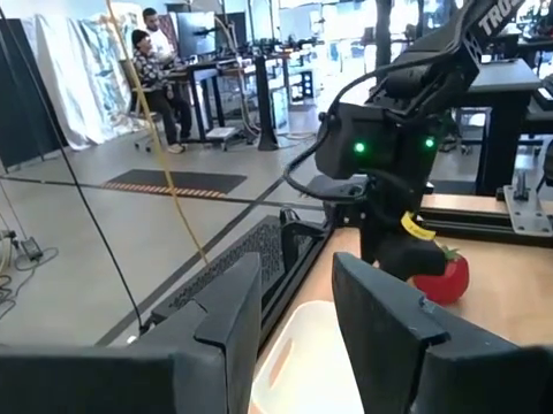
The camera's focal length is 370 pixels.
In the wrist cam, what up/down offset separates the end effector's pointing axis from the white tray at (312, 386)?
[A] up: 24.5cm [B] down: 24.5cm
B
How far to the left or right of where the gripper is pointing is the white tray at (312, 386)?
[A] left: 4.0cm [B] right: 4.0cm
B
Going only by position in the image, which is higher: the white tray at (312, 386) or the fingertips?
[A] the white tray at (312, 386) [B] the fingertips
B
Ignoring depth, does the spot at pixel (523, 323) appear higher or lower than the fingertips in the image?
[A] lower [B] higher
A
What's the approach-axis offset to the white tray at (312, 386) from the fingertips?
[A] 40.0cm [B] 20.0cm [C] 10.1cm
B
